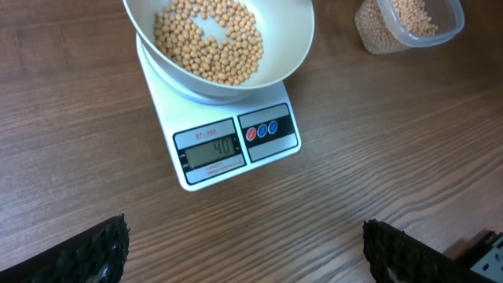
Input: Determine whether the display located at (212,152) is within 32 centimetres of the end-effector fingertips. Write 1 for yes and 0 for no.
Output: 1
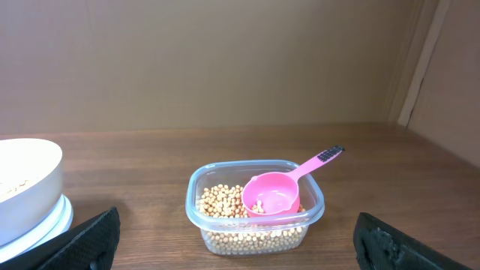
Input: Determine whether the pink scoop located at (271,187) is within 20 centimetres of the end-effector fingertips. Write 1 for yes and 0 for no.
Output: 0
